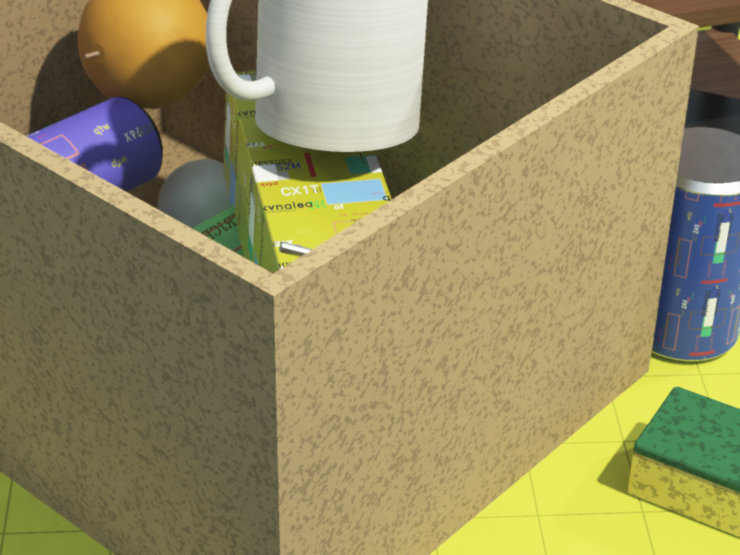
**Question:** What is the distance between the camera and the surface at (x=19, y=497) in cm? Roughly is fine.
**Answer:** 87 centimeters.

**Question:** What is the distance between the can at pixel (x=702, y=252) and the surface at (x=679, y=62), measured point to point in cm? Roughly is fine.
**Answer:** 13 centimeters.

**Question:** Along the viewing direction, how far away is the can at pixel (x=702, y=252) in cm? Roughly is fine.
**Answer:** 92 centimeters.

